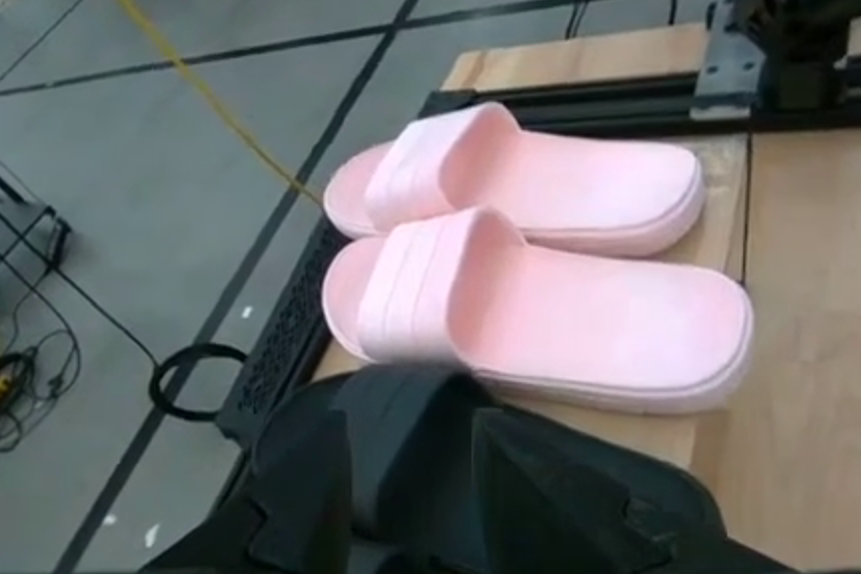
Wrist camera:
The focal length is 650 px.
(1) Robot, how far are your fingertips from the inner pink slide located at <598, 199>? I need it in centimeters. Return JSON.
Solution: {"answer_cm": 31.9}
